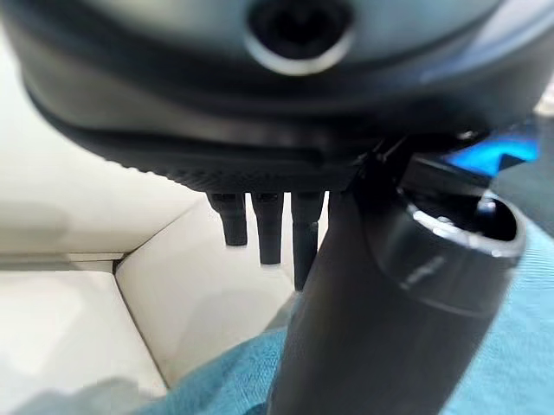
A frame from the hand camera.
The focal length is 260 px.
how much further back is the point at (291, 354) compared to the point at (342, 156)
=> roughly 29 mm
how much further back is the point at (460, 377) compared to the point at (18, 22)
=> roughly 32 mm
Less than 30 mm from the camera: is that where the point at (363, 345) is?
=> no
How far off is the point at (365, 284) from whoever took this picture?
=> roughly 70 mm
